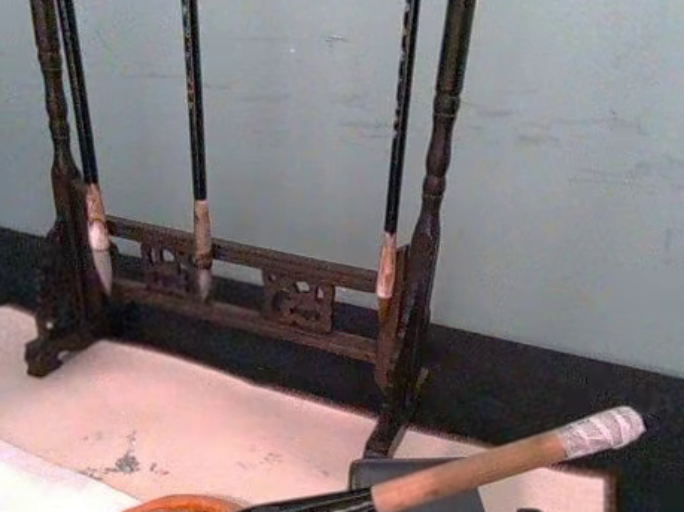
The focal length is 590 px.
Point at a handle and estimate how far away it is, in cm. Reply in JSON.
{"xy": [610, 429], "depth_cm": 23.4}
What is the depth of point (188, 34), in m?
0.304
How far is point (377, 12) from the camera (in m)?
0.428
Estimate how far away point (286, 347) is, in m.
0.468
